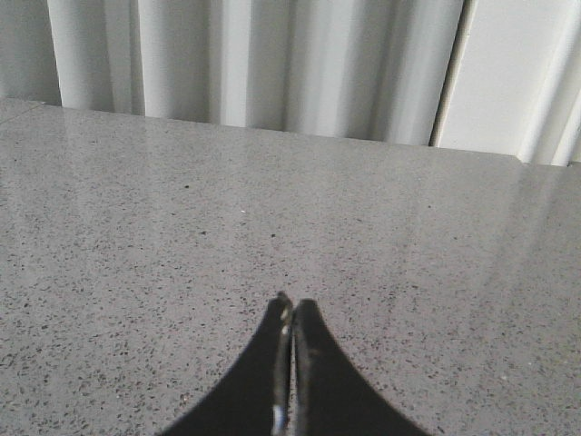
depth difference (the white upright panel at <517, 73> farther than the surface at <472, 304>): 9.7 inches.
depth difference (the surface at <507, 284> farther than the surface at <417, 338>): 2.5 inches.
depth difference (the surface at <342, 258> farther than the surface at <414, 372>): 3.9 inches.
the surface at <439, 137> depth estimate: 24.7 inches.
